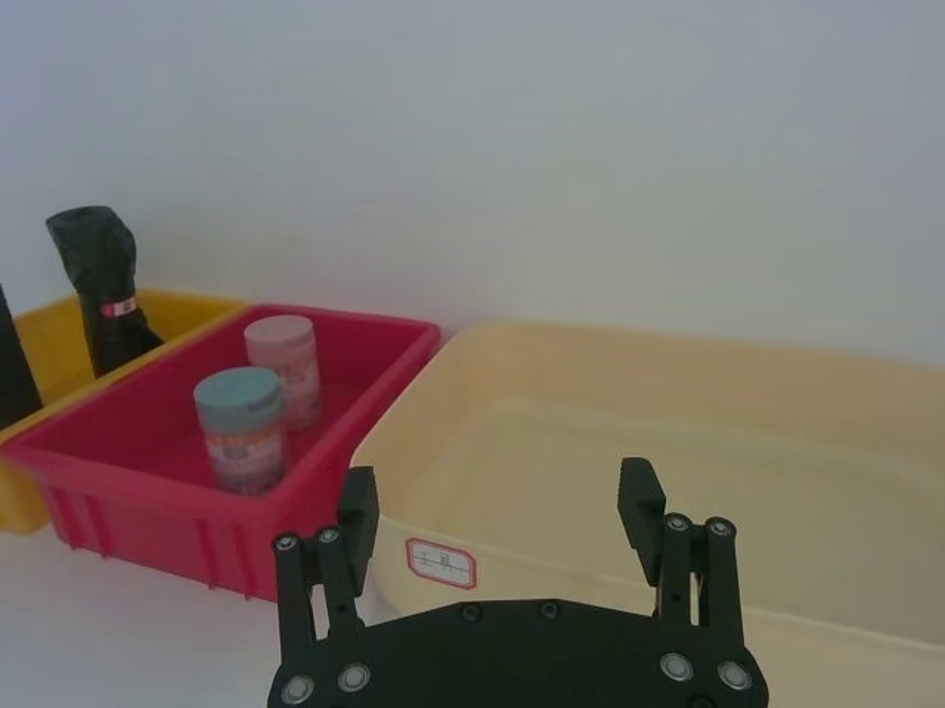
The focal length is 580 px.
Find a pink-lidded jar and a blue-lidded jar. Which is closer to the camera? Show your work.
Pink-lidded jar: at (281, 342), depth ≈ 41.5 cm
Blue-lidded jar: at (238, 401), depth ≈ 33.3 cm
Depths: 33.3 < 41.5
Closer to the camera: blue-lidded jar
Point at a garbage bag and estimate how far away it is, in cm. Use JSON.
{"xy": [93, 239], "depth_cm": 42.0}
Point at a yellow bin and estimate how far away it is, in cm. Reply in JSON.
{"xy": [179, 316], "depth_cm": 53.1}
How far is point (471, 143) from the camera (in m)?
0.420
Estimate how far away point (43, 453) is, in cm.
31.0
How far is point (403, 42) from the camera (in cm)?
40.3
